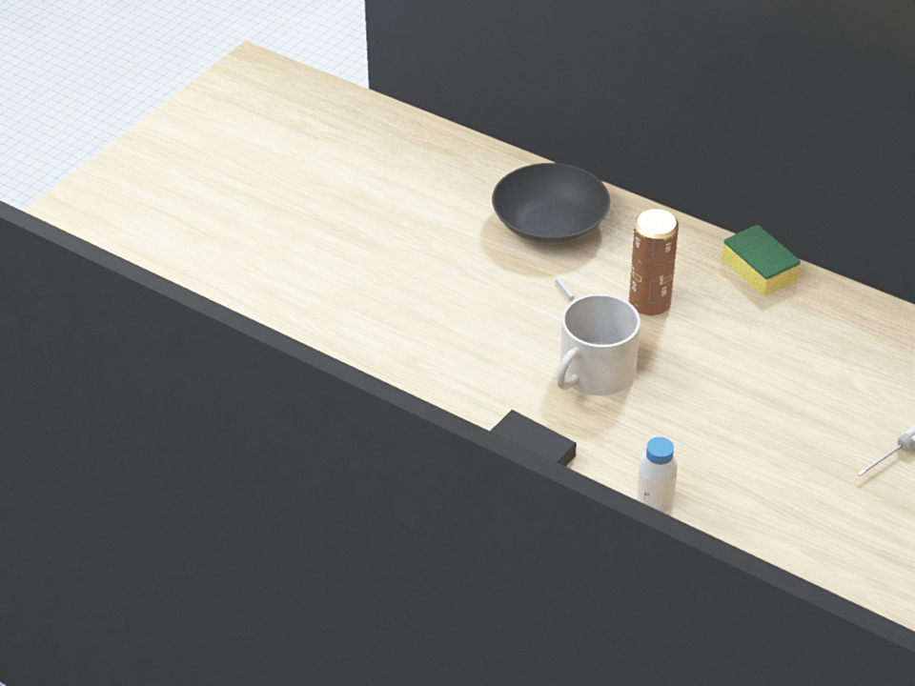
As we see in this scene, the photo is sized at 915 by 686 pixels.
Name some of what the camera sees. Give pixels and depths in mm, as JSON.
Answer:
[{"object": "bottle", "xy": [658, 474], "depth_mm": 2037}, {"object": "bowl", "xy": [551, 202], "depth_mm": 2471}]

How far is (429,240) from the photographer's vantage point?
7.950ft

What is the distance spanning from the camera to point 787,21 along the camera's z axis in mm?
2572

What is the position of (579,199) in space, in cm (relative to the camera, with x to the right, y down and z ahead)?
(16.0, -18.9, 246.3)

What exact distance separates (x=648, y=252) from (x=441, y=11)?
84.9 centimetres

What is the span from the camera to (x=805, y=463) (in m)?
2.133

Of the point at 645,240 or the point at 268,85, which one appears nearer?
the point at 645,240

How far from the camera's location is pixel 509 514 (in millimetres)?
1704

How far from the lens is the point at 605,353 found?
2.168m

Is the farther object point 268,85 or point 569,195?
point 268,85

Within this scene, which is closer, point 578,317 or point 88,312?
point 88,312

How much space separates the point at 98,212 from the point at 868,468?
1054 mm

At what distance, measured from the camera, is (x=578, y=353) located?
2.171 metres

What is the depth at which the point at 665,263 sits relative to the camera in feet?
7.394

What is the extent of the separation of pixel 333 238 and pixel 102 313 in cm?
57.3

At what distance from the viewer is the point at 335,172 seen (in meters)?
2.527

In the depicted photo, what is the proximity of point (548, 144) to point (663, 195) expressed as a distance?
21.1 cm

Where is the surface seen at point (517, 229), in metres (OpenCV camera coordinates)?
(0.076, -0.145, 2.374)
